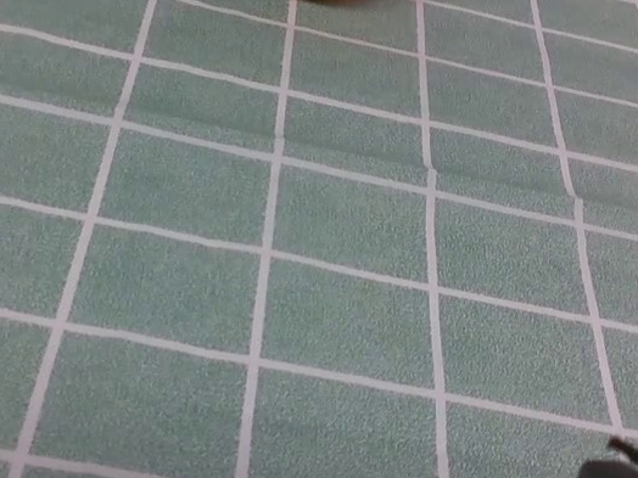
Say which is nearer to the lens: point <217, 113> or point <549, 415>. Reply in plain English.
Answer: Of point <217, 113> and point <549, 415>, the camera is closer to point <549, 415>.
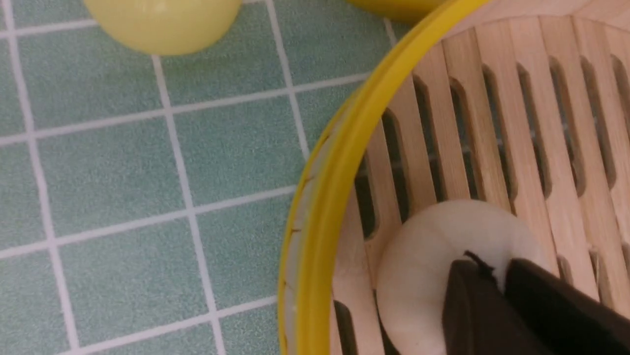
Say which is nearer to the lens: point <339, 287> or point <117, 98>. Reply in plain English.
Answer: Of point <339, 287> and point <117, 98>, the camera is closer to point <339, 287>.
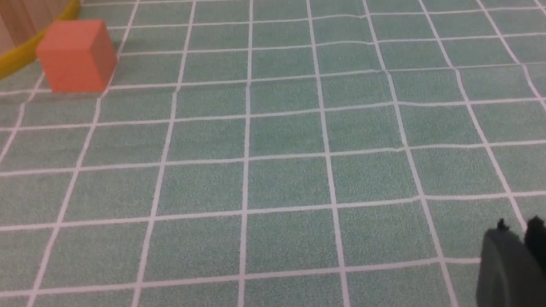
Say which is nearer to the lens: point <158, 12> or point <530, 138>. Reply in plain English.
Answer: Of point <158, 12> and point <530, 138>, the camera is closer to point <530, 138>.
